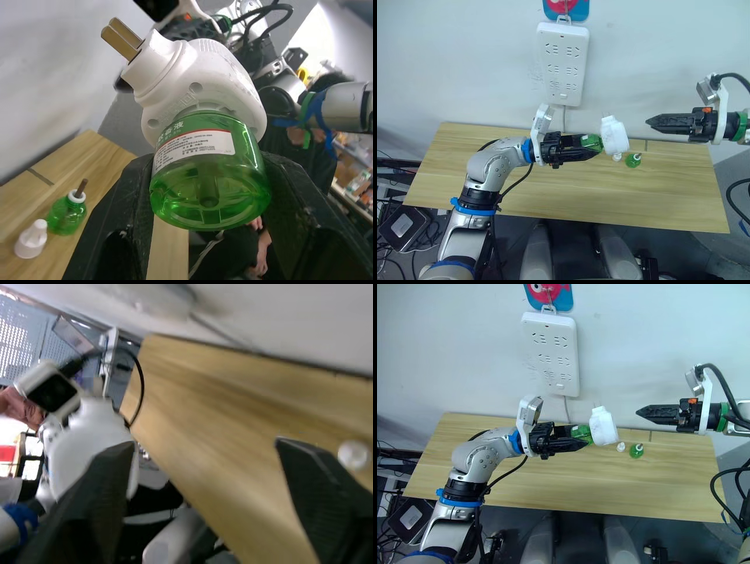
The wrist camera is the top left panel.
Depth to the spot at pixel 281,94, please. Around 30.8 cm
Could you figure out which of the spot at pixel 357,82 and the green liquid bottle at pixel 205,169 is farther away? The spot at pixel 357,82
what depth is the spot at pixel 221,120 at Around 8.3 cm
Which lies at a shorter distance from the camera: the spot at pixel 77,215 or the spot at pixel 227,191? The spot at pixel 227,191
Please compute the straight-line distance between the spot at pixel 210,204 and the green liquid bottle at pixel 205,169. Around 1.5 cm
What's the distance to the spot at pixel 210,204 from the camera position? Around 7.8 cm
